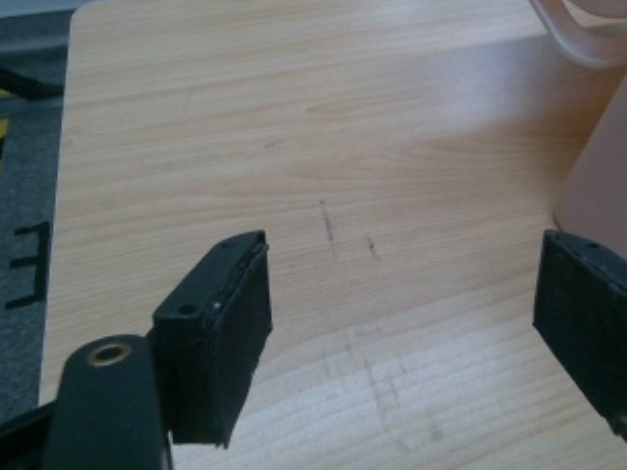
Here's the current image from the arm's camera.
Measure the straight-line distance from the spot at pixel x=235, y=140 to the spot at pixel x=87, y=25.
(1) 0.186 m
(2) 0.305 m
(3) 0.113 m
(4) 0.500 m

(1)

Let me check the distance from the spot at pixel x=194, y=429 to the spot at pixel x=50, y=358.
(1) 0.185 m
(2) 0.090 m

(1)

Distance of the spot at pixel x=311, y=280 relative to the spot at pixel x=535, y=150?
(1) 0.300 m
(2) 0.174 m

(2)

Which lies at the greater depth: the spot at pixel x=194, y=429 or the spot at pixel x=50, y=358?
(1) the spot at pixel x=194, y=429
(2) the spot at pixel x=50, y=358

(2)

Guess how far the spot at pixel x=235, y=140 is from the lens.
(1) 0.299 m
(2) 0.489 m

(1)

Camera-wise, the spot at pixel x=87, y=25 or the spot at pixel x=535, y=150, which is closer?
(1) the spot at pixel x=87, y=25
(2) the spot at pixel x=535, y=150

(2)

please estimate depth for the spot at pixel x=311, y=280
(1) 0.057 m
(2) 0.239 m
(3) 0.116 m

(2)

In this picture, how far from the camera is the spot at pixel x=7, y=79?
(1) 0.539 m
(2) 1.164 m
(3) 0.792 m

(2)

